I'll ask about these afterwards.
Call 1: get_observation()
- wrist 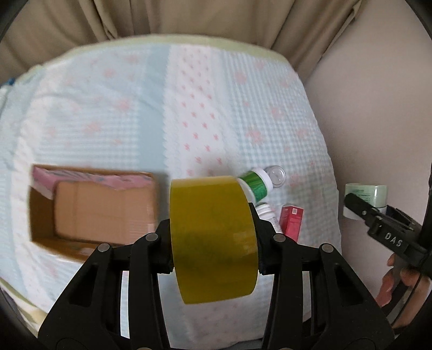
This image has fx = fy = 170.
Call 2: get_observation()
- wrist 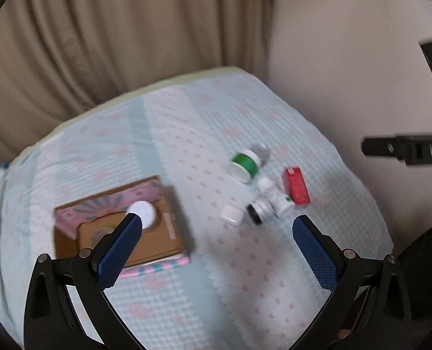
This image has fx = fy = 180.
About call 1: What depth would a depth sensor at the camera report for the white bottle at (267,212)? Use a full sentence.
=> Seen from the camera, the white bottle at (267,212) lies at a depth of 0.35 m.
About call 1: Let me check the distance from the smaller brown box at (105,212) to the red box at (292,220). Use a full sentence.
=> As the crow flies, the smaller brown box at (105,212) to the red box at (292,220) is 0.43 m.
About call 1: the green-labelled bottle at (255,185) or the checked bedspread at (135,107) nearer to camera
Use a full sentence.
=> Of the green-labelled bottle at (255,185) and the checked bedspread at (135,107), the one in front from the camera's view is the green-labelled bottle.
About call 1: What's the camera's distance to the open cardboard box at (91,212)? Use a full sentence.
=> From where the picture was taken, the open cardboard box at (91,212) is about 0.29 m away.
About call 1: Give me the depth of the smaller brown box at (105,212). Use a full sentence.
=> The smaller brown box at (105,212) has a depth from the camera of 0.30 m.
